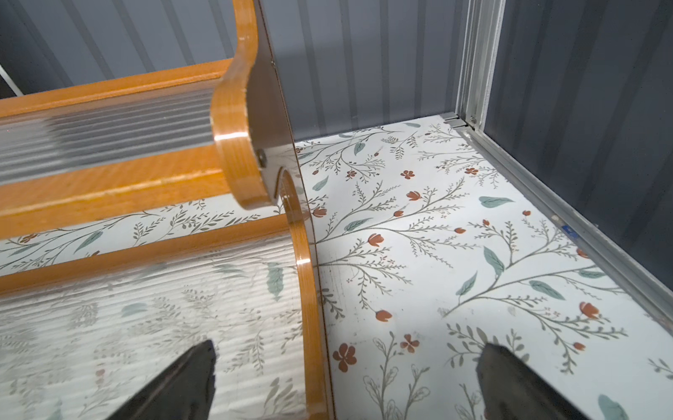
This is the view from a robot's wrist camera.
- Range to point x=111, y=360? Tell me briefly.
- The image puts point x=111, y=360 at a depth of 22 cm.
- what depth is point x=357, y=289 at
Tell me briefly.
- The range from the camera to point x=357, y=289 is 24 cm.
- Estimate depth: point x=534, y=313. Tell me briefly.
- The camera's distance to point x=534, y=313 comes out to 20 cm.
